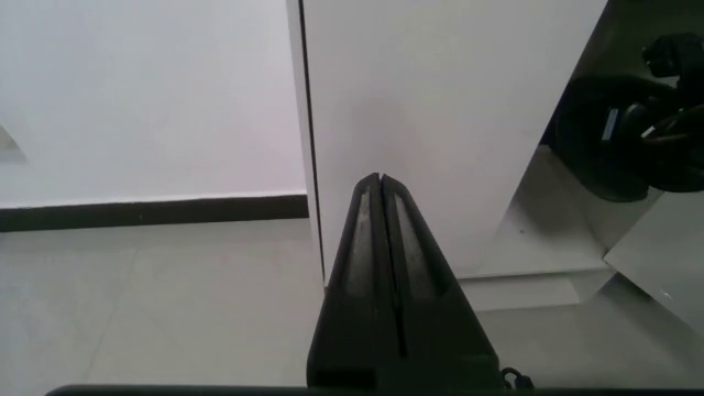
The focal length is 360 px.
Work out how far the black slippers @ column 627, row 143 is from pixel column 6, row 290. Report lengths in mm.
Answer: 916 mm
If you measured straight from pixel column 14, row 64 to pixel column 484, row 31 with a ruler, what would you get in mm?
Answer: 592 mm
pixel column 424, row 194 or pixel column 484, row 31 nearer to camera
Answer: pixel column 484, row 31
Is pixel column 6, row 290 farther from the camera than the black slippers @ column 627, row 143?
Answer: yes
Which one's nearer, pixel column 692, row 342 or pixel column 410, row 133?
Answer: pixel column 410, row 133
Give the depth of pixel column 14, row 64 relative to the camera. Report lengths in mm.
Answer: 470 mm
